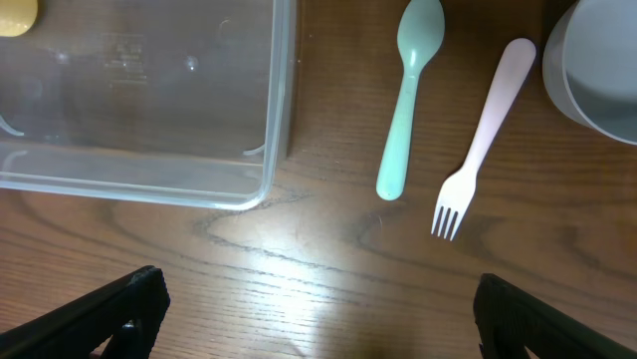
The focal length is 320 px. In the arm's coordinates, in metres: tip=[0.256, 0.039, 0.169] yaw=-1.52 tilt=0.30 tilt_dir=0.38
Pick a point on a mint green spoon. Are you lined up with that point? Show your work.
Mint green spoon: at (421, 31)
Spot straight below the gripper: (337, 188)
Error right in the picture: about 0.060 m
Error up in the picture: about 0.121 m
Picture right, in the arm's axes = (cos(yaw), sin(yaw)) = (cos(-1.52), sin(-1.52)) = (0.051, -0.999)
Picture up, in the arm's axes = (-sin(yaw), cos(yaw)) = (0.999, 0.051)
Move = error right * picture right + error up * picture up = 0.060 * (0.051, -0.999) + 0.121 * (0.999, 0.051) = (0.124, -0.054) m
New position = tip + move = (0.256, 0.039) + (0.124, -0.054) = (0.380, -0.015) m
Length of the move = sqrt(0.124^2 + (-0.054)^2) = 0.135 m
Lined up (within 0.02 m)? 0.135 >= 0.02, so no
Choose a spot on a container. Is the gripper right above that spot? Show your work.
Container: at (146, 81)
Spot straight below the gripper: (337, 188)
Error right in the picture: about -0.165 m
Error up in the picture: about 0.088 m
Picture right, in the arm's axes = (cos(yaw), sin(yaw)) = (cos(-1.52), sin(-1.52)) = (0.051, -0.999)
Picture up, in the arm's axes = (-sin(yaw), cos(yaw)) = (0.999, 0.051)
Move = error right * picture right + error up * picture up = -0.165 * (0.051, -0.999) + 0.088 * (0.999, 0.051) = (0.079, 0.169) m
New position = tip + move = (0.256, 0.039) + (0.079, 0.169) = (0.335, 0.208) m
Length of the move = sqrt(0.079^2 + 0.169^2) = 0.187 m
Lined up (within 0.02 m)? 0.187 >= 0.02, so no
